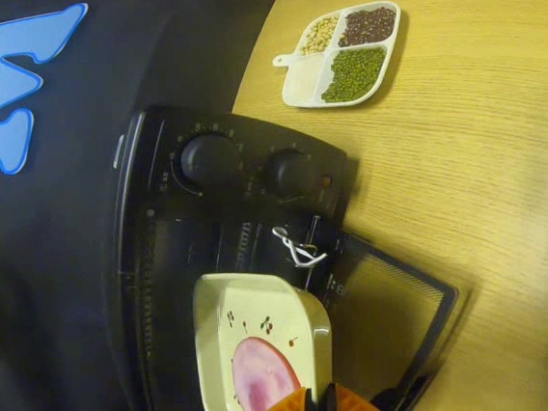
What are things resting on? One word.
Table
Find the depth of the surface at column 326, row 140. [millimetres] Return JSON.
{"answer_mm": 318}
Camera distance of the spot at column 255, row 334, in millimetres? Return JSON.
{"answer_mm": 173}
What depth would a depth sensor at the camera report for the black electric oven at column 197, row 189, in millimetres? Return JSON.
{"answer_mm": 198}
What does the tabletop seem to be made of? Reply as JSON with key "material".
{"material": "wood"}
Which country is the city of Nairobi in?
Nairobi is in Kenya.
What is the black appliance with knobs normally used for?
Baking or toasting food
